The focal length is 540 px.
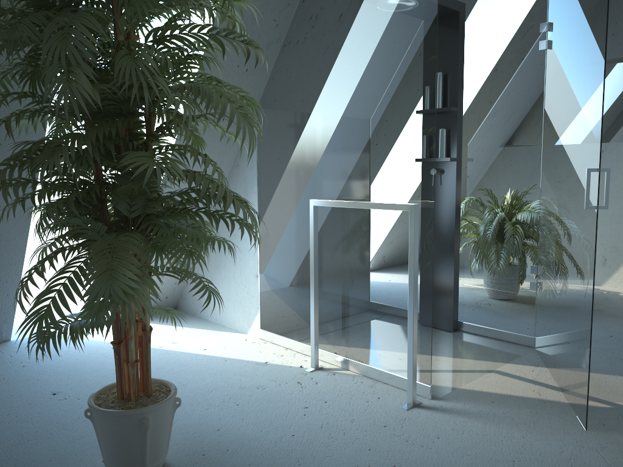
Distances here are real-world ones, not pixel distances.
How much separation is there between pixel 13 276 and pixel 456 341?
8.28 ft

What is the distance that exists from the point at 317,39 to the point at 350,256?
1.10 meters

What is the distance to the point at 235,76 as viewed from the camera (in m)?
2.87

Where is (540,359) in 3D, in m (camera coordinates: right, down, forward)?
(1.22, 0.67, 2.86)

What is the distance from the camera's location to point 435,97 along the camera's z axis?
2226 mm

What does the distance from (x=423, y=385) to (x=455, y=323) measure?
3.54 feet

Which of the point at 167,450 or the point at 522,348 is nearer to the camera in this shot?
the point at 167,450

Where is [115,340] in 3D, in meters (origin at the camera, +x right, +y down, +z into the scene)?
(-0.64, 0.35, 1.75)

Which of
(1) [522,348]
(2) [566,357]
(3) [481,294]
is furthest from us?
(3) [481,294]

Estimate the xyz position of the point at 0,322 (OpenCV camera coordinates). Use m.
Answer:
(-1.79, 0.51, 3.10)

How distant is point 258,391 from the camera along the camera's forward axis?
2.47 metres

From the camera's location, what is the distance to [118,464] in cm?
173

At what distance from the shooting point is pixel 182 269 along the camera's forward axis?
6.29 ft

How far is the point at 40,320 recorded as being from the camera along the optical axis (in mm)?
1454

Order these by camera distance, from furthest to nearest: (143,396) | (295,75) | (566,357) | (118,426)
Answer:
(295,75), (566,357), (143,396), (118,426)

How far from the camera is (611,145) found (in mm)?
4515

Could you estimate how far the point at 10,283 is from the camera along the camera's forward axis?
116 inches

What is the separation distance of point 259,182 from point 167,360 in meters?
1.11

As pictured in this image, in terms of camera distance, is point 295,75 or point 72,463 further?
point 295,75

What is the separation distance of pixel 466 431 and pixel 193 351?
1.58 metres

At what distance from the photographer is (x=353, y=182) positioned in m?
2.59

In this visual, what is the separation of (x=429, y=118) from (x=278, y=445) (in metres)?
1.43

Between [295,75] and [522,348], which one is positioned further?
[522,348]
